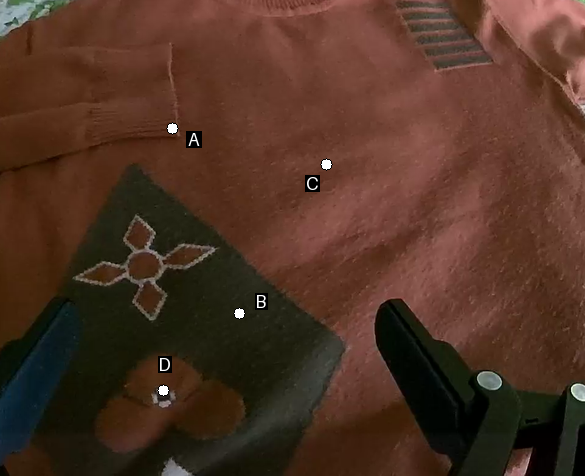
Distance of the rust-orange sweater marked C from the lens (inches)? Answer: 8.6 inches.
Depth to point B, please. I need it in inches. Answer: 7.1 inches.
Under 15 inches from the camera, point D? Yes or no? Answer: Yes.
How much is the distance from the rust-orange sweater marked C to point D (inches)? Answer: 6.0 inches.
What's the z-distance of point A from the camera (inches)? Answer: 8.2 inches.
